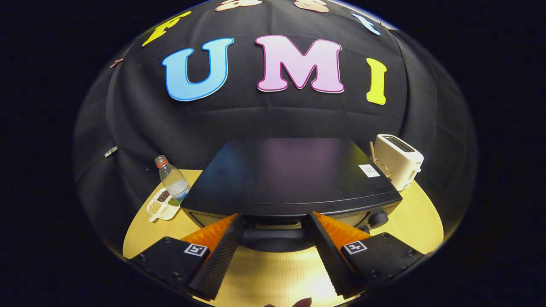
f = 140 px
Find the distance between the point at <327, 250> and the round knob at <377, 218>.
13.9 cm

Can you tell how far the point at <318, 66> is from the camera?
44.0 cm

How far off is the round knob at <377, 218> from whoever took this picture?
14.4 cm

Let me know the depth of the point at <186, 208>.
14.5 cm

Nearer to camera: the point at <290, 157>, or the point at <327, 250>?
the point at <327, 250>

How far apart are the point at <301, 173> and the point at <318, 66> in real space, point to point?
53.6 cm

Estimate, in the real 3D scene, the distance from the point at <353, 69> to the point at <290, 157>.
61.3 cm

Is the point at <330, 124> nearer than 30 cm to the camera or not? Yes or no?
no

